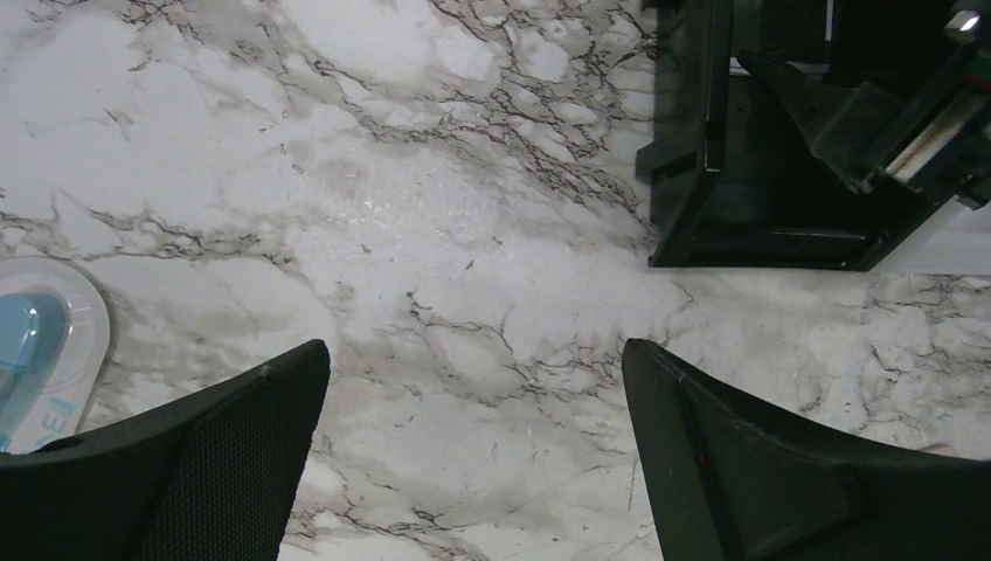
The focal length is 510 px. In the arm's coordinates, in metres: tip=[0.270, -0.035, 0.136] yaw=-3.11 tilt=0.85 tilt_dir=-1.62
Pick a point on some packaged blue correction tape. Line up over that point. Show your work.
Packaged blue correction tape: at (53, 309)
Going straight down, the gripper lands at: (460, 314)
Gap right in the image ≈ -0.200 m
Gap up in the image ≈ 0.004 m
Image right, in the arm's axes = (cos(yaw), sin(yaw)) = (cos(-3.11), sin(-3.11)) = (-1.000, -0.032)
Image up, in the arm's axes = (-sin(yaw), cos(yaw)) = (0.032, -1.000)
Move = gap right × image right + gap up × image up = -0.200 × (-1.000, -0.032) + 0.004 × (0.032, -1.000) = (0.200, 0.002) m
Target = tip + move = (0.270, -0.035) + (0.200, 0.002) = (0.470, -0.033) m
Distance to move = √(0.200² + 0.002²) = 0.200 m
Already lined up (within 0.02 m)? 0.200 ≥ 0.02, so no
